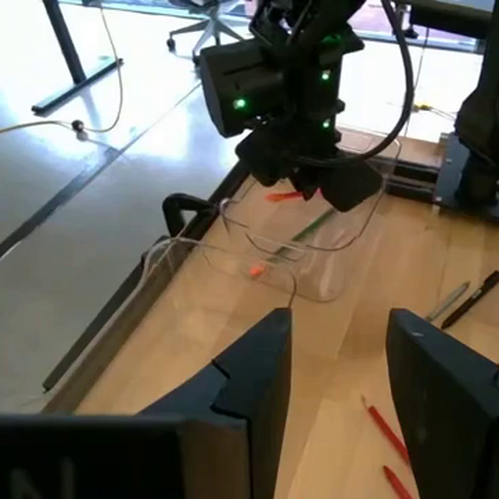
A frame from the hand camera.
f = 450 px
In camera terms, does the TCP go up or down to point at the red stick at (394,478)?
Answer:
down
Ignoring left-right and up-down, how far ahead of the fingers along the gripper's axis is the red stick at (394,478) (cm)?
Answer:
around 22.9 cm
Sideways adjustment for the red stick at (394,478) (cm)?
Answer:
right 7.8 cm
